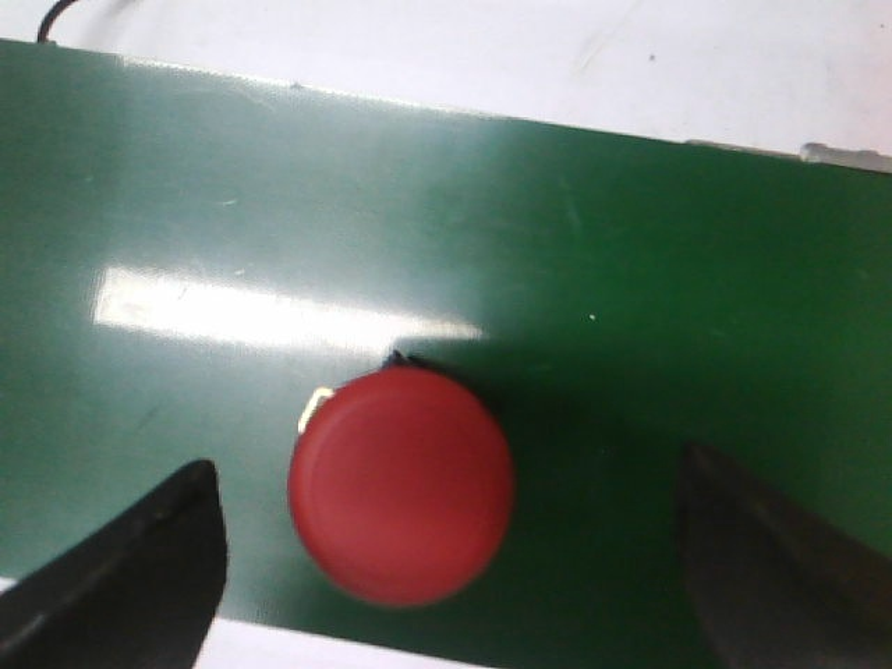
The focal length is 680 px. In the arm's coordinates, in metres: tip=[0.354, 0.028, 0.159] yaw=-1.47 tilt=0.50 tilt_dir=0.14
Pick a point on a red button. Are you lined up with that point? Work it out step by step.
Red button: pixel (400, 480)
Where the gripper would land: (460, 498)
Error right in the picture ≈ -0.011 m
Error up in the picture ≈ 0.004 m
Picture right, in the arm's axes = (cos(yaw), sin(yaw)) = (cos(-1.47), sin(-1.47)) = (0.101, -0.995)
Picture up, in the arm's axes = (-sin(yaw), cos(yaw)) = (0.995, 0.101)
Move = error right × picture right + error up × picture up = -0.011 × (0.101, -0.995) + 0.004 × (0.995, 0.101) = (0.003, 0.011) m
Goal = tip + move = (0.354, 0.028) + (0.003, 0.011) = (0.357, 0.039) m
Distance to move = √(0.003² + 0.011²) = 0.011 m
Lined up (within 0.02 m)? 0.011 < 0.02, so yes
